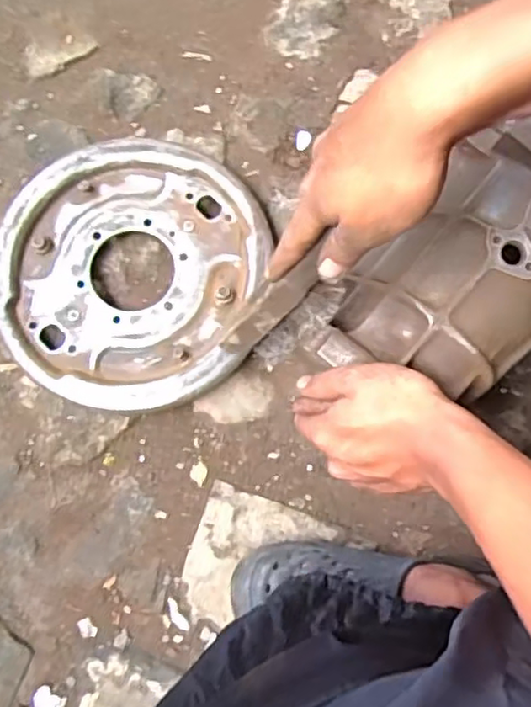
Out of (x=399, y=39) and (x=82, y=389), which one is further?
(x=399, y=39)

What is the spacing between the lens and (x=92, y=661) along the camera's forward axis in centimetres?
63.0

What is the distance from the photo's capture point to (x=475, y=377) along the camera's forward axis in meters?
0.465

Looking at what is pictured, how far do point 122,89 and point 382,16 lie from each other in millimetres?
341

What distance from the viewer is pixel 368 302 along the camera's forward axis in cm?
49.7

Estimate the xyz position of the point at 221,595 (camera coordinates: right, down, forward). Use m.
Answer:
(-0.043, 0.238, 0.645)

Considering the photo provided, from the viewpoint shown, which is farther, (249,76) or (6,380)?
(249,76)

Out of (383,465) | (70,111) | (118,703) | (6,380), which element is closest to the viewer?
(383,465)

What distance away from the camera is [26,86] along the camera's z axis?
0.791 metres

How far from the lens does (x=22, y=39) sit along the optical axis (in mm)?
803

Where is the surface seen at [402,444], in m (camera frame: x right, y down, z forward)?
(0.088, 0.058, 0.416)

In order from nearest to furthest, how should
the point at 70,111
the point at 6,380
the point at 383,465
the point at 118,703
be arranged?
the point at 383,465 < the point at 118,703 < the point at 6,380 < the point at 70,111

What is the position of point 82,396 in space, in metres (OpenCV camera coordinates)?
(-0.186, 0.043, 0.666)

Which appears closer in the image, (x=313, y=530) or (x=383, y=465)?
(x=383, y=465)

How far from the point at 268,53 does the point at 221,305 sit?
348mm

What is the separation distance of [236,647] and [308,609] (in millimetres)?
74

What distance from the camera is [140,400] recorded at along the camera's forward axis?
66.7cm

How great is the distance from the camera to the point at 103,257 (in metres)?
0.724

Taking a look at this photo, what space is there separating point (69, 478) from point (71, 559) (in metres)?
0.079

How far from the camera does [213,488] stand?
2.206ft

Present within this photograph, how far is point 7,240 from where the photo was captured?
2.263 feet

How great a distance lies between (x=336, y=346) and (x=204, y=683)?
0.225 meters

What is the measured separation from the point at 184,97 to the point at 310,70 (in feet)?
0.525
